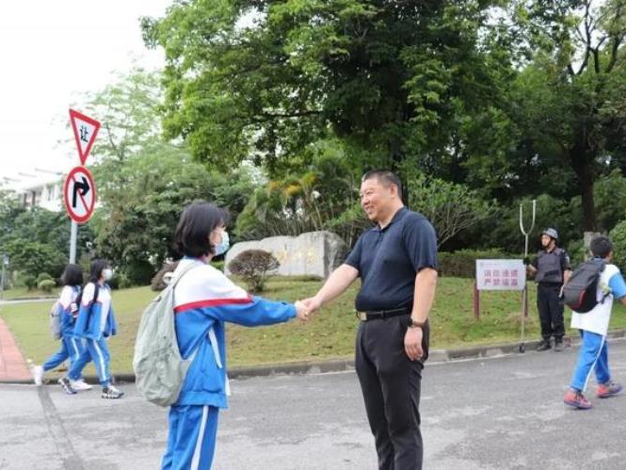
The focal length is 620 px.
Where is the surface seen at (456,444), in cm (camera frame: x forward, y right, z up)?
(512, 117, -171)

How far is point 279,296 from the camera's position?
49.5ft

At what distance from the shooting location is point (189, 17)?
40.8 feet

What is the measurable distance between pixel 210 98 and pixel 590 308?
351 inches

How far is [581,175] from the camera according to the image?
21.0 m

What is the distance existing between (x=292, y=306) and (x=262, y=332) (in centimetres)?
835

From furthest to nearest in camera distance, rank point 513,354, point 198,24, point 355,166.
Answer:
1. point 355,166
2. point 198,24
3. point 513,354

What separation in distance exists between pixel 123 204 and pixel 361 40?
23.4 metres

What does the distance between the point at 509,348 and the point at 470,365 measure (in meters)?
1.46

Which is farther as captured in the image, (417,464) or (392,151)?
(392,151)

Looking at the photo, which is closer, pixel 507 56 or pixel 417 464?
pixel 417 464

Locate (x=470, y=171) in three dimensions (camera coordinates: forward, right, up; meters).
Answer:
(25.47, 6.38, 2.56)

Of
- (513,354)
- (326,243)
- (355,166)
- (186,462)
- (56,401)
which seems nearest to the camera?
(186,462)

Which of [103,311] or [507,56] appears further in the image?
[507,56]

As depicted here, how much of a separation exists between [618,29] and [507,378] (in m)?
14.4

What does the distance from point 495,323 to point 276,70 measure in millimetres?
6860

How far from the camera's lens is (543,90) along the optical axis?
1911cm

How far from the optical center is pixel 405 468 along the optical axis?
3.51 meters

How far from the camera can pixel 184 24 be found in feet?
40.9

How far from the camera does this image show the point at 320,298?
12.4ft

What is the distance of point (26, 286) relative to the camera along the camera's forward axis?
1654 inches

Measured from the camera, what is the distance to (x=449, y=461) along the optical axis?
15.4ft

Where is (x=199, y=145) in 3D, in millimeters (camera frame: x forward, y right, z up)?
(14196, -2603, 2043)
